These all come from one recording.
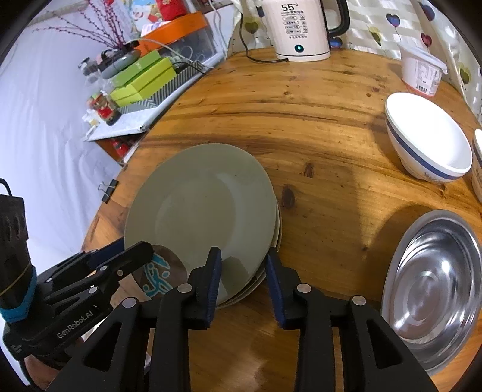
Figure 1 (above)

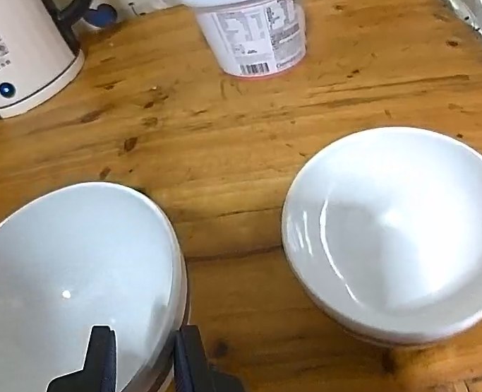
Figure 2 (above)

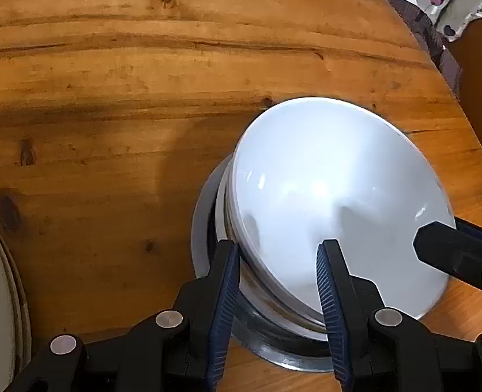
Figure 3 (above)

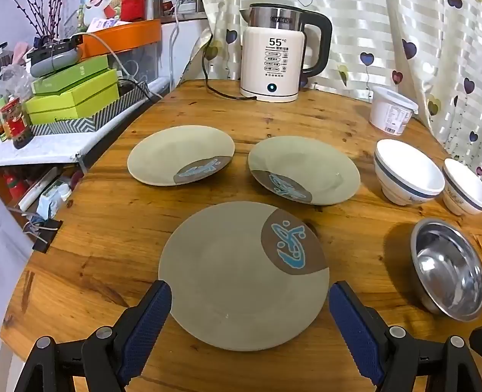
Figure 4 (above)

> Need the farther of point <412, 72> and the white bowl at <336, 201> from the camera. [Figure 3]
point <412, 72>
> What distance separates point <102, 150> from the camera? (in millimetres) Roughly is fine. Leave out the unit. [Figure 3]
204
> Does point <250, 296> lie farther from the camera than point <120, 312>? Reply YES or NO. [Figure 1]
YES.
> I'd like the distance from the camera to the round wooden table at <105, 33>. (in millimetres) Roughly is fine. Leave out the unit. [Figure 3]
242
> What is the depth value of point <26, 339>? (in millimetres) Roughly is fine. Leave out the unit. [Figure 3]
134
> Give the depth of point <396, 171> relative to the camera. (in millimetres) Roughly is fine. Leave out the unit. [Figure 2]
215
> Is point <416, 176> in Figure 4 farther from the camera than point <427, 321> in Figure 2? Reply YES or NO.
YES.
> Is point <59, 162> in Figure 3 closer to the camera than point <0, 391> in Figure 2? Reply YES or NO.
NO.
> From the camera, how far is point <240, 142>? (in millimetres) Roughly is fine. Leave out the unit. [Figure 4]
365
